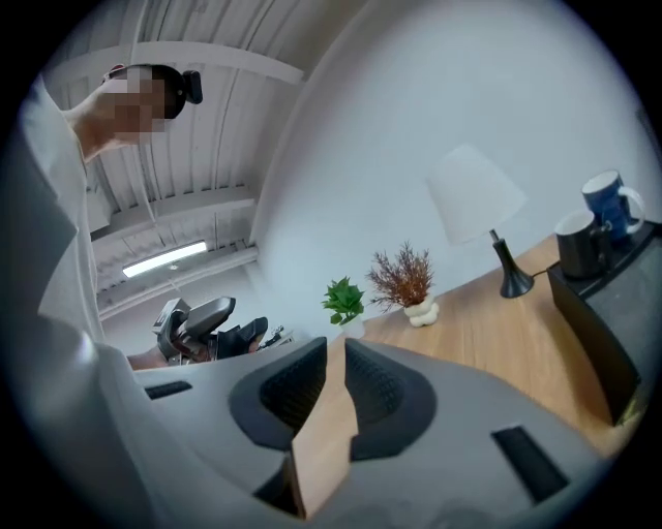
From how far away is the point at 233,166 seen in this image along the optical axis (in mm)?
1757

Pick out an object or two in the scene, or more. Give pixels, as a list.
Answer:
- blue cup (610, 201)
- tray (599, 309)
- black cup (579, 244)

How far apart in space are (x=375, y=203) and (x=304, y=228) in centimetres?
94.2

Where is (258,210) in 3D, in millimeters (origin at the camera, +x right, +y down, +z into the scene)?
(-1180, -856, 2318)

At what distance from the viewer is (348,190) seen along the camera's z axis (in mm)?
1216

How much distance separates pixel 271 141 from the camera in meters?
1.48

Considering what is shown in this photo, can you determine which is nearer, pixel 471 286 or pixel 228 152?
pixel 471 286

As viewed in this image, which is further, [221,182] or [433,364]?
[221,182]

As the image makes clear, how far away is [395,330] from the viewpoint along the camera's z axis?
55.3cm

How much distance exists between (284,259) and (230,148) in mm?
1742

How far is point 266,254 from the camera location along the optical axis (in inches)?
111.83

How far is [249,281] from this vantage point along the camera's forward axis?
3612 mm

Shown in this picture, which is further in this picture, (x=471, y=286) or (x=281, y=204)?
(x=281, y=204)

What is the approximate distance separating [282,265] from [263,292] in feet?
4.64

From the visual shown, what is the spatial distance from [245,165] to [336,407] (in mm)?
2662

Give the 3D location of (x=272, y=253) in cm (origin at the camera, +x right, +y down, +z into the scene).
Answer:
(-102.3, -16.5, 262.7)

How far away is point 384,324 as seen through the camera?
664 millimetres

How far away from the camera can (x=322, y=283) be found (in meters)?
1.91
